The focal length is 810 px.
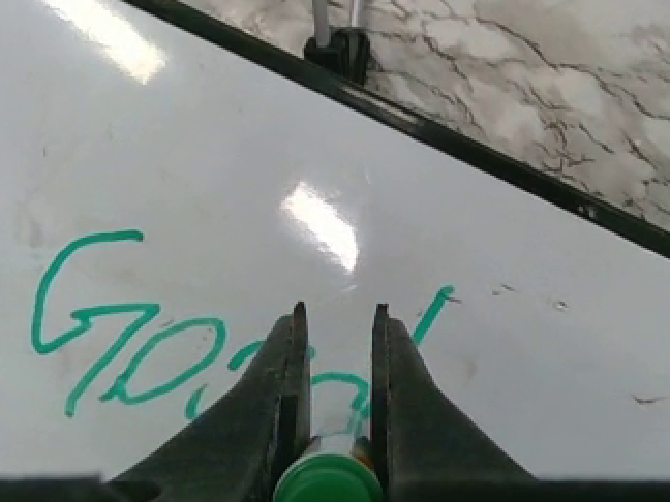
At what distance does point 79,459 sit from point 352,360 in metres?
0.08

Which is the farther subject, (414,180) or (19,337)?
(19,337)

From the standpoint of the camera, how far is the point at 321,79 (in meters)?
0.20

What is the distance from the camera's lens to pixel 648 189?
288 millimetres

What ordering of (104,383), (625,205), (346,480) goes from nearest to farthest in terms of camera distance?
(346,480) → (104,383) → (625,205)

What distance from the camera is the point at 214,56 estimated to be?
7.82 inches

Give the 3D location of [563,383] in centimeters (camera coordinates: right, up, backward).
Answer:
(5.5, -3.2, -19.4)

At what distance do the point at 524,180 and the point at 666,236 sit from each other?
0.118 feet

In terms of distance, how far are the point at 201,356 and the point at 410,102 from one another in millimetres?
148

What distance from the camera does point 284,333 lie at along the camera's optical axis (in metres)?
0.13

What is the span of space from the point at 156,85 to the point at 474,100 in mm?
145

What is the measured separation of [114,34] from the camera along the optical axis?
0.20 m

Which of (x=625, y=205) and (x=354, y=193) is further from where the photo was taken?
(x=625, y=205)

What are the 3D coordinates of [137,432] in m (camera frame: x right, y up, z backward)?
(-0.051, -0.047, -0.213)

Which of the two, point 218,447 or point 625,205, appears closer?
point 218,447

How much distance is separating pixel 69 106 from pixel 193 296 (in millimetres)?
57

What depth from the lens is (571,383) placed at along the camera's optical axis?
19.4 cm

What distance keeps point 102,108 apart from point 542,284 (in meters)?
0.12

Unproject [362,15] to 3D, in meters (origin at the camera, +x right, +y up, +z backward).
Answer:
(0.011, 0.094, -0.322)

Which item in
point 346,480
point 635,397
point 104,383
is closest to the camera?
point 346,480

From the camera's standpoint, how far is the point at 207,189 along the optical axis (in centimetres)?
20.2

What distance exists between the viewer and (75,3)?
7.98 inches

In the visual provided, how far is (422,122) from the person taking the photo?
19.3cm
